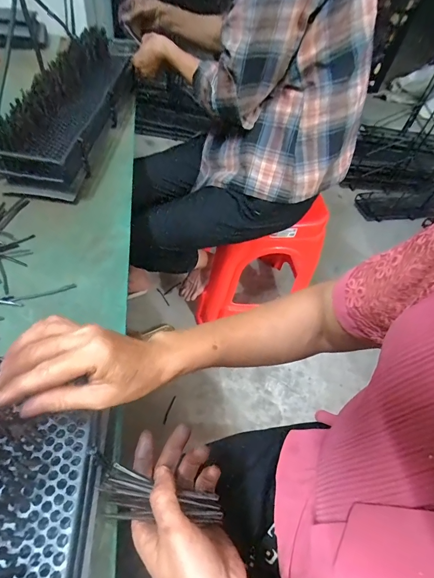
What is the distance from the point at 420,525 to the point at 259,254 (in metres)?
0.810

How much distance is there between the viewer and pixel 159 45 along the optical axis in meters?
0.719

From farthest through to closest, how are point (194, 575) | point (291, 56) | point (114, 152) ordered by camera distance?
point (114, 152) > point (291, 56) > point (194, 575)

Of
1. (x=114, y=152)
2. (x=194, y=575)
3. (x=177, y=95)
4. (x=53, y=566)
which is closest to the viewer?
(x=194, y=575)

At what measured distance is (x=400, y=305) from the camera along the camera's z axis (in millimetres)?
260

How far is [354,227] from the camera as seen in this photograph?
1841mm

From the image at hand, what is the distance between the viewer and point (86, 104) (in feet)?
2.402

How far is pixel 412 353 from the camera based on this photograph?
21.6 centimetres

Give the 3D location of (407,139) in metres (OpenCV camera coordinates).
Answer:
(1.233, -0.947, 2.259)

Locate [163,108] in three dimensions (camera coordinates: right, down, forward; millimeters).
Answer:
(-312, -1003, 1900)

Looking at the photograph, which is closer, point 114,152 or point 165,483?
point 165,483

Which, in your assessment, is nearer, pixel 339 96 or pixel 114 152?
pixel 339 96

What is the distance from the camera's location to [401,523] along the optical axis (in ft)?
0.617

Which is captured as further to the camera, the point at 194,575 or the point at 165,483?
the point at 165,483

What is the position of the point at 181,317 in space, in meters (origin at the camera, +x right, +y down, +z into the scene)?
(-0.148, 0.124, 1.250)

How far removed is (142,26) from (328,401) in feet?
4.005

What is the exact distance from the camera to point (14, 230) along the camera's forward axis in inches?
21.12

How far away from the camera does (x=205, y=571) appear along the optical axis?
0.190m

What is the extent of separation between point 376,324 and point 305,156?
0.517 meters

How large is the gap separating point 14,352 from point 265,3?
631 mm

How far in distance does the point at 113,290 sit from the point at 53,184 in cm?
26.3

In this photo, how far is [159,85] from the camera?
1.831 metres

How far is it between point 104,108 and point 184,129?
1292 mm
